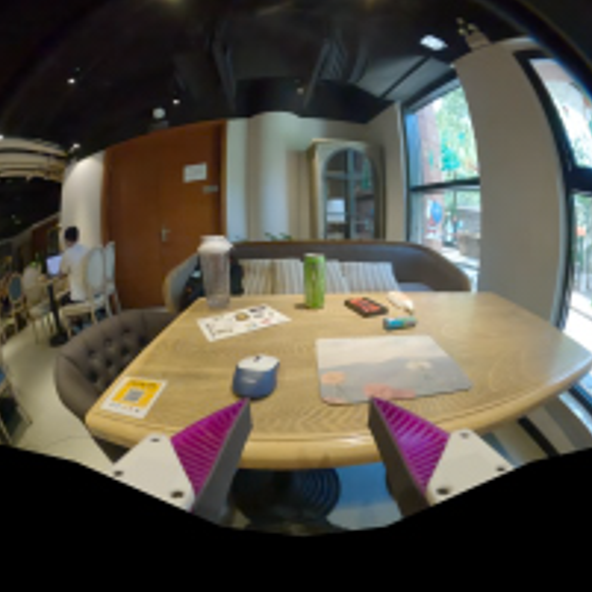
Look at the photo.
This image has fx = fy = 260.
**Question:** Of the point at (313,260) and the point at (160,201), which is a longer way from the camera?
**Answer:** point at (160,201)

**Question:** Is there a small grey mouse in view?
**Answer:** Yes.

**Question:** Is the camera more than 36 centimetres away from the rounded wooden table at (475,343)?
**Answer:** Yes.

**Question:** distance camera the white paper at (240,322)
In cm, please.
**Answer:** 65.0

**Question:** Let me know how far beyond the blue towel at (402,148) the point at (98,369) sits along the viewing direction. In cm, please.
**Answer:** Can't see any blue towel.

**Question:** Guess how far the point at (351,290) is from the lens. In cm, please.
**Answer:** 149.3

